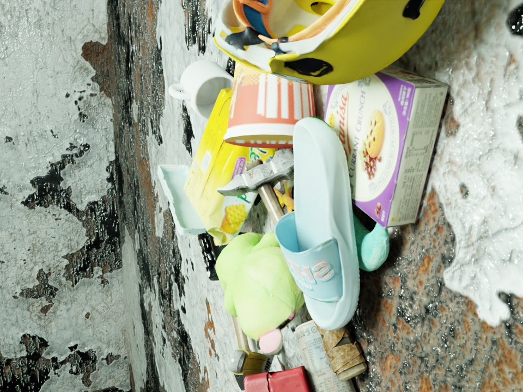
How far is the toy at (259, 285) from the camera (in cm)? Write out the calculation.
Opposite edges: (230, 242), (280, 349)
Real size parallel to the image plane: about 17.8 cm
Apparent size = sqrt((280 - 230)^2 + (349 - 242)^2) = 118 px
Focal length: about 500 px
Depth = focal length * real size / apparent size = 500 * 17.8 / 118 = 75.4 cm
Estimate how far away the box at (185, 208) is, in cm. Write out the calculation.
Opposite edges: (159, 165), (251, 202)
Real size parallel to the image plane: about 18.9 cm
Apparent size = sqrt((251 - 159)^2 + (202 - 165)^2) = 99 px
Depth = focal length * real size / apparent size = 500 * 18.9 / 99 = 95.5 cm
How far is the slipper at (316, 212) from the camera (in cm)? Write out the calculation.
Opposite edges: (302, 118), (326, 330)
Real size parallel to the image plane: about 24.0 cm
Apparent size = sqrt((326 - 302)^2 + (330 - 118)^2) = 213 px
Depth = focal length * real size / apparent size = 500 * 24.0 / 213 = 56.3 cm
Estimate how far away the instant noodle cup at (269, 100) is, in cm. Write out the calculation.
Opposite edges: (229, 109), (315, 109)
Real size parallel to the image plane: about 11.2 cm
Apparent size = 315 - 229 = 86 px
Depth = focal length * real size / apparent size = 500 * 11.2 / 86 = 65.1 cm
